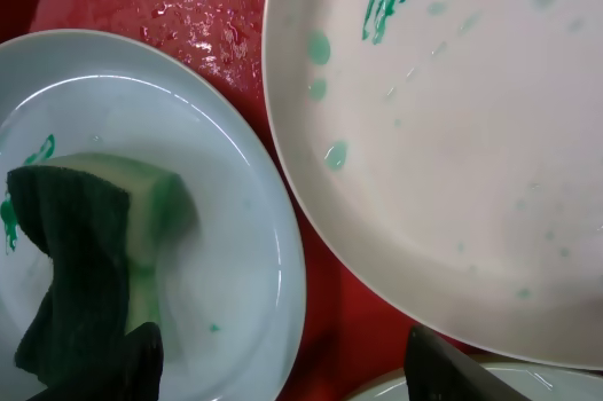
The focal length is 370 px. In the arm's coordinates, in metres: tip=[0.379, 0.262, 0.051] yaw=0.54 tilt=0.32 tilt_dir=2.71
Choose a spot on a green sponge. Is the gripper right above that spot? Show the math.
Green sponge: at (99, 204)
Where the gripper would land: (304, 285)
Error right in the picture ≈ -0.070 m
Error up in the picture ≈ 0.028 m
Picture right, in the arm's axes = (cos(yaw), sin(yaw)) = (cos(0.54), sin(0.54)) = (0.858, 0.514)
Picture up, in the arm's axes = (-sin(yaw), cos(yaw)) = (-0.514, 0.858)
Move = error right × picture right + error up × picture up = -0.070 × (0.858, 0.514) + 0.028 × (-0.514, 0.858) = (-0.074, -0.012) m
Target = tip + move = (0.379, 0.262) + (-0.074, -0.012) = (0.305, 0.250) m
Length of the move = √((-0.074)² + (-0.012)²) = 0.075 m
Lined up (within 0.02 m)? 0.075 ≥ 0.02, so no
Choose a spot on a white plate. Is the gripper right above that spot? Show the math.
White plate: at (81, 86)
Where the gripper would land: (304, 285)
Error right in the picture ≈ -0.097 m
Error up in the picture ≈ 0.074 m
Picture right, in the arm's axes = (cos(yaw), sin(yaw)) = (cos(0.54), sin(0.54)) = (0.858, 0.514)
Picture up, in the arm's axes = (-sin(yaw), cos(yaw)) = (-0.514, 0.858)
Move = error right × picture right + error up × picture up = -0.097 × (0.858, 0.514) + 0.074 × (-0.514, 0.858) = (-0.121, 0.014) m
Target = tip + move = (0.379, 0.262) + (-0.121, 0.014) = (0.258, 0.276) m
Length of the move = √((-0.121)² + 0.014²) = 0.122 m
Lined up (within 0.02 m)? 0.122 ≥ 0.02, so no
